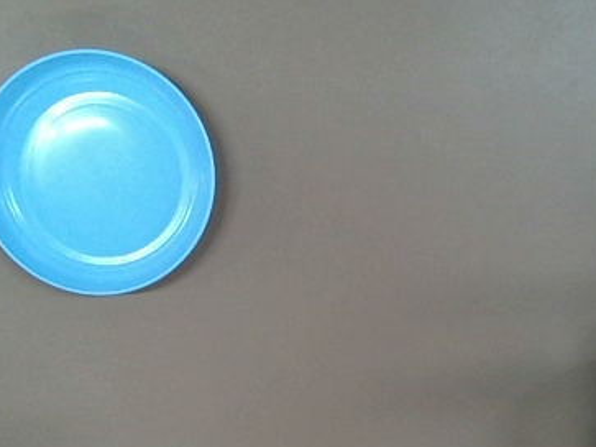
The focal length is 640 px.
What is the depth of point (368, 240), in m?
0.56
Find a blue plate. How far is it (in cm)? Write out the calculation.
Pixel: (91, 152)
Opposite edges: (93, 50), (93, 293)
Size in pixels = 293 − 50 = 243 px
True size ≈ 20.1 cm
Distance from the camera = focal length × true size / size in pixels = 640 × 20.1 / 243 = 52.9 cm
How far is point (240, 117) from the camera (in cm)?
53.7
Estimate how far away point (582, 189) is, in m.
0.56
